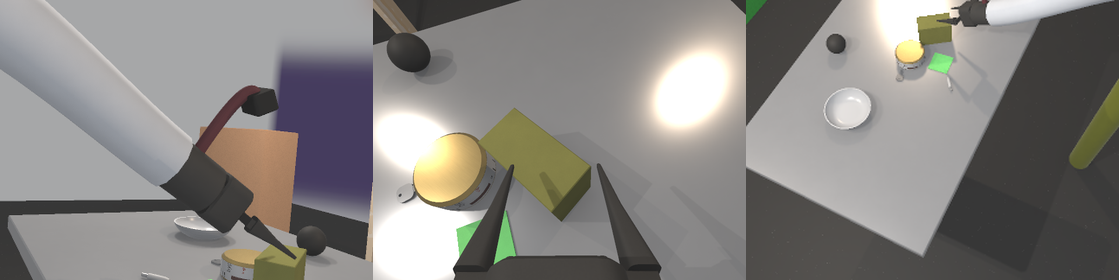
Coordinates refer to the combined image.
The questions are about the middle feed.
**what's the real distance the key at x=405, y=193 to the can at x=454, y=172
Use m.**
I get 0.085 m.

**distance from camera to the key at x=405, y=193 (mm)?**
I'd say 262 mm.

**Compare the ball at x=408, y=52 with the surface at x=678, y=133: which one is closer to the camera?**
It's the surface at x=678, y=133.

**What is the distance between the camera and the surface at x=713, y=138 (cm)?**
I'd estimate 25.2 cm.

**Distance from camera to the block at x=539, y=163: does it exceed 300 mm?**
no

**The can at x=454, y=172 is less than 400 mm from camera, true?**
yes

